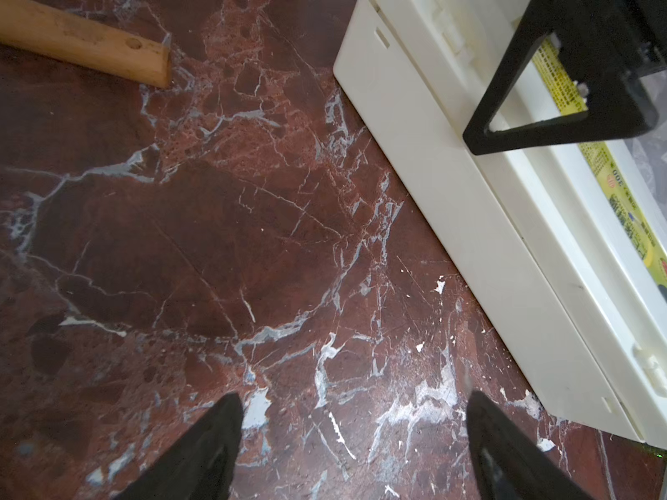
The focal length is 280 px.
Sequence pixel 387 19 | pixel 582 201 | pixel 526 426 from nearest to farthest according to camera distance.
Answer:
pixel 582 201, pixel 387 19, pixel 526 426

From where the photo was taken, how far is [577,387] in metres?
0.19

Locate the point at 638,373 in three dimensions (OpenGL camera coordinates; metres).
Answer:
(0.181, -0.069, -0.155)

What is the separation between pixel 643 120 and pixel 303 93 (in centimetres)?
19.8

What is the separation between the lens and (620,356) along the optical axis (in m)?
0.16

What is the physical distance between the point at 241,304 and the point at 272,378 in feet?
0.15

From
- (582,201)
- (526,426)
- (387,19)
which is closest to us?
(582,201)

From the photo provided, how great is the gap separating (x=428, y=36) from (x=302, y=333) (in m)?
0.18

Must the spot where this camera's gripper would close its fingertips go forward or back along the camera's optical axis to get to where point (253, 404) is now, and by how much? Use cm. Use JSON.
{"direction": "forward", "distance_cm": 6.8}

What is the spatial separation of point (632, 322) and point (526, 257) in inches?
2.63

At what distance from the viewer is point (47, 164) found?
156 millimetres

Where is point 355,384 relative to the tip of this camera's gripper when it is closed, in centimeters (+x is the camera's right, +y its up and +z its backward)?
(0.8, -3.3, -9.0)

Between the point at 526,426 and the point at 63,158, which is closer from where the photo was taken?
the point at 63,158

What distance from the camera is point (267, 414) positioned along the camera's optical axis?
165 millimetres

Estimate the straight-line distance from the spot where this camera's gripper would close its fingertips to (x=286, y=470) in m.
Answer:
0.10

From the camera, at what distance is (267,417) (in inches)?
6.47

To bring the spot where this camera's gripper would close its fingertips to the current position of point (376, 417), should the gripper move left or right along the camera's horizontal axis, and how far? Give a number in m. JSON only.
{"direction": "right", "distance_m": 0.022}

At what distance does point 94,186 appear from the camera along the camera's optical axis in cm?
16.1

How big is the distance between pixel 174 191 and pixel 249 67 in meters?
0.10

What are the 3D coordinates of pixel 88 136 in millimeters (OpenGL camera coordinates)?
(-135, 59, -165)

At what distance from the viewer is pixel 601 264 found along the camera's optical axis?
156 mm

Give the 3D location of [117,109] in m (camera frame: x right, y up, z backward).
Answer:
(-0.126, 0.077, -0.173)

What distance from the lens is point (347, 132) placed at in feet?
0.74

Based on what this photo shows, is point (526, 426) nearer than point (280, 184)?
No

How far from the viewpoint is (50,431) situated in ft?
0.44

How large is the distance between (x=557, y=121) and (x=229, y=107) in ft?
0.63
